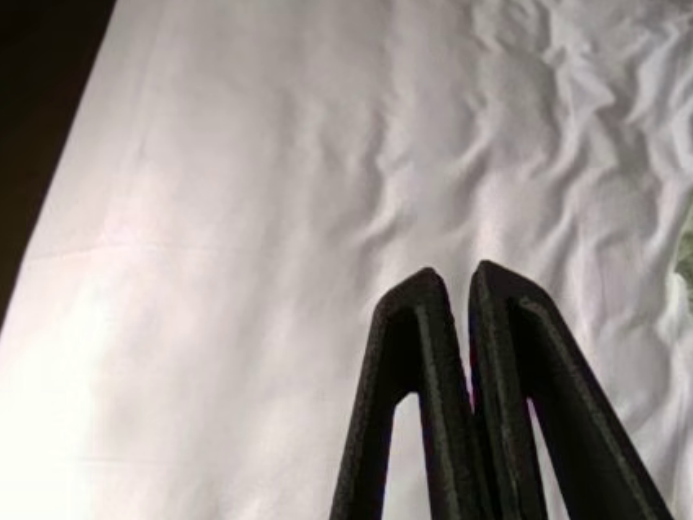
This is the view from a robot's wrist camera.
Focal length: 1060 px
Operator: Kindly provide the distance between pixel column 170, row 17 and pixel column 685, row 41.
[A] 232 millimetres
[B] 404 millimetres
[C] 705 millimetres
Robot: [B] 404 millimetres
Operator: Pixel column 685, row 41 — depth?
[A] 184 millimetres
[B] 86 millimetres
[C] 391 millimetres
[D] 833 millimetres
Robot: [D] 833 millimetres
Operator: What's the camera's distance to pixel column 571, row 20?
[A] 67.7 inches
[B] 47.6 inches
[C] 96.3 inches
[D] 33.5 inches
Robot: [D] 33.5 inches
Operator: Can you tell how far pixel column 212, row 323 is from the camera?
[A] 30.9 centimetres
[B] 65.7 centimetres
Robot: [B] 65.7 centimetres
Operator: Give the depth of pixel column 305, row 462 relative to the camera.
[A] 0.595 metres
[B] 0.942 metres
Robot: [A] 0.595 metres
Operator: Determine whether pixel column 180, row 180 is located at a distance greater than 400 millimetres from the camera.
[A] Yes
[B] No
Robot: [A] Yes
